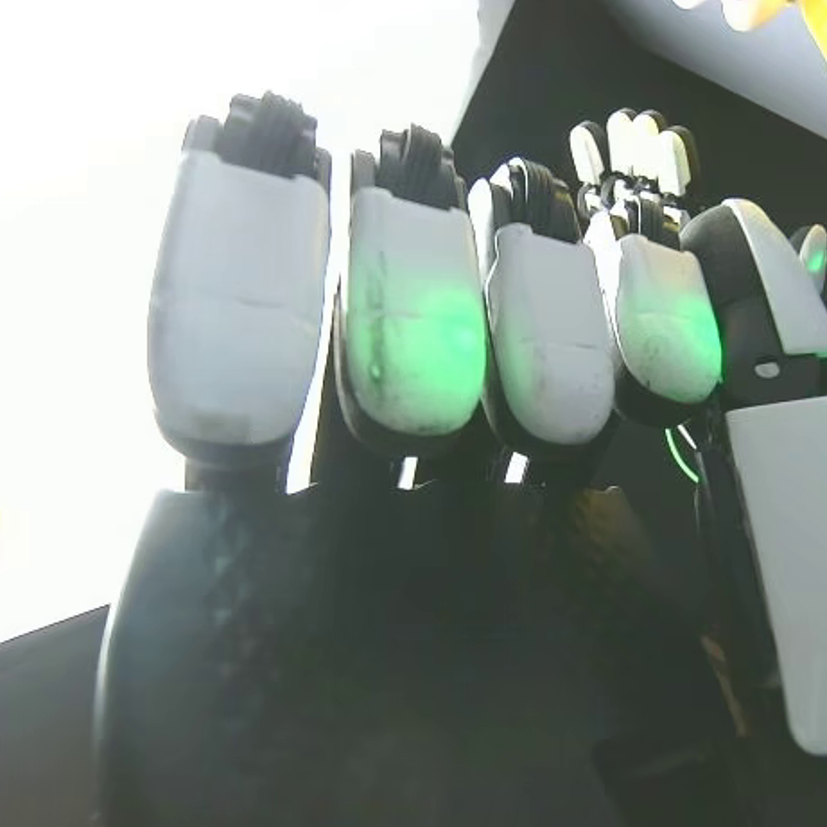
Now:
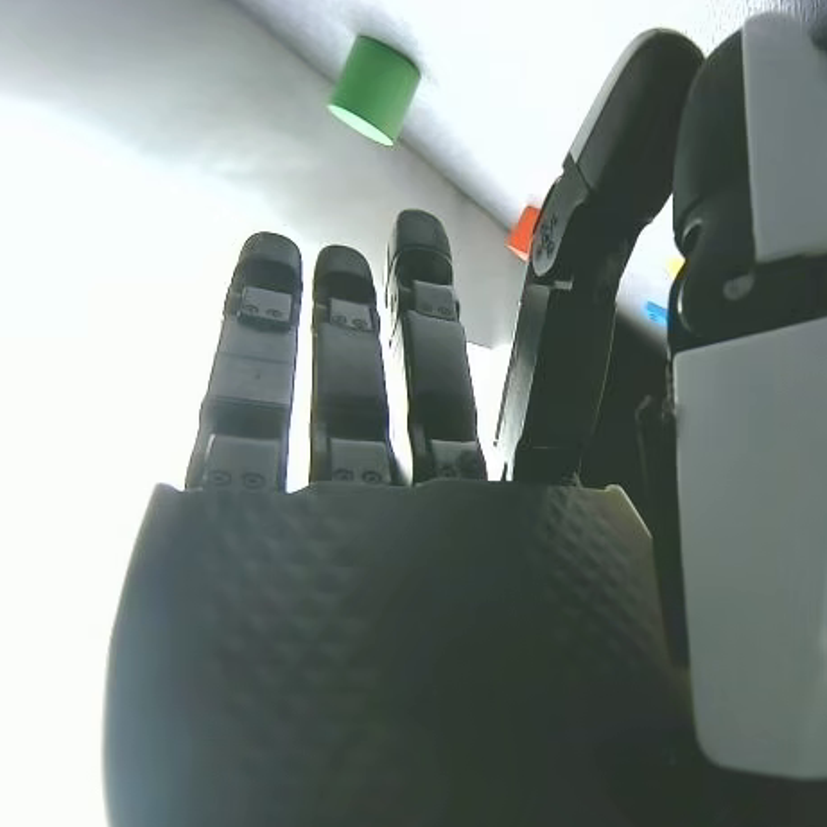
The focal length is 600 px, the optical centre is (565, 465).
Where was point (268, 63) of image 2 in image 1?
out of view
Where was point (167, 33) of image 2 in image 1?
out of view
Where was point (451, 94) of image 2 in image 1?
out of view
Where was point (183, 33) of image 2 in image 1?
out of view
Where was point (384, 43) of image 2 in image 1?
out of view
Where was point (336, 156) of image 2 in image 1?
out of view
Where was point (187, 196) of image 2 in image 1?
out of view
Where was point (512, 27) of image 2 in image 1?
out of view
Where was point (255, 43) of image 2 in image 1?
out of view
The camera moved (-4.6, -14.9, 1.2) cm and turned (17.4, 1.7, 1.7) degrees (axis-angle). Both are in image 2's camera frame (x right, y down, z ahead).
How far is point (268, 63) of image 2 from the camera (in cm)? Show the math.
In image 1: out of view, so can't triangulate
Estimated depth: about 35.8 cm
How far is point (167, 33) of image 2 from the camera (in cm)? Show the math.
In image 1: out of view, so can't triangulate
Estimated depth: about 31.6 cm
